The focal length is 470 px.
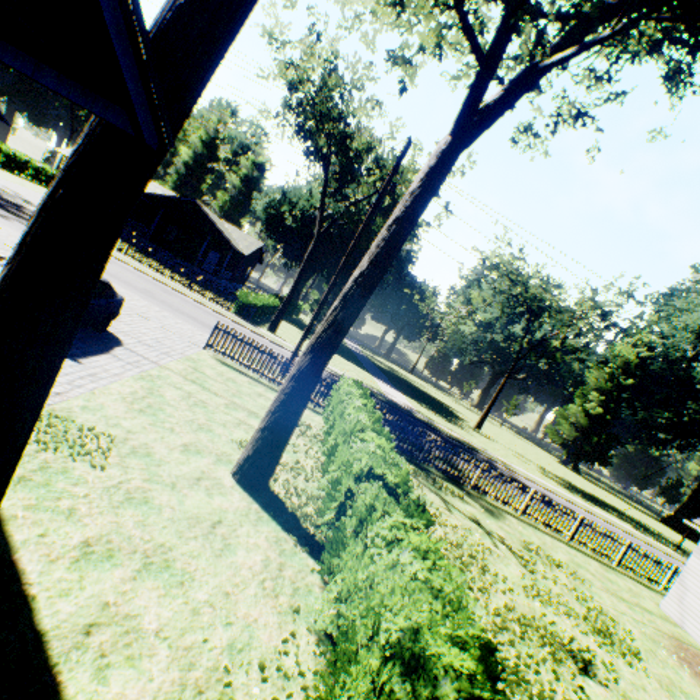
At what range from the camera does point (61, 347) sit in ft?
16.2

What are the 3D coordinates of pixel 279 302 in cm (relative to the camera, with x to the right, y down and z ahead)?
(-824, -551, 5420)

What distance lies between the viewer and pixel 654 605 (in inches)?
689

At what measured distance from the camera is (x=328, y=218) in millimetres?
55889

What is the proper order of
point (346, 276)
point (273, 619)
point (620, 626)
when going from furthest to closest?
point (346, 276) → point (620, 626) → point (273, 619)

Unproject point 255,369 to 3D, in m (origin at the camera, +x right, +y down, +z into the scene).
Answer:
(-3.83, 0.80, 18.95)

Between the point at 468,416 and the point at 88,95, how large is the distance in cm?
6509

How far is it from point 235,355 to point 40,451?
12077 mm

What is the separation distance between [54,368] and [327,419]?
1131 cm

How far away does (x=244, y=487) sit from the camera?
9163 millimetres

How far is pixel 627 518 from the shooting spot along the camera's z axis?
44965mm

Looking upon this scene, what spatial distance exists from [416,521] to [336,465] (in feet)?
12.0

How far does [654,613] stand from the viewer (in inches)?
649

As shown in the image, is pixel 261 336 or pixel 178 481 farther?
pixel 261 336

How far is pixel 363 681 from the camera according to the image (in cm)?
471

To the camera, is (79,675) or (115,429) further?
(115,429)

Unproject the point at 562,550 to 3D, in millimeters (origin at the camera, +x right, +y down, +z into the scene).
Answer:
(8275, 7825, 18200)

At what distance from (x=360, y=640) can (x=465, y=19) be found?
9.76 metres

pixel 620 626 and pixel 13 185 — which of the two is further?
pixel 13 185

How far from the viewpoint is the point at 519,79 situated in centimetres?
918

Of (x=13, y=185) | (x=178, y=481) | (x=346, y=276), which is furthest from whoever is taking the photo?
(x=346, y=276)

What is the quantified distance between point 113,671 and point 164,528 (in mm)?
2451

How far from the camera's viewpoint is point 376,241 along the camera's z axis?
9.15 m
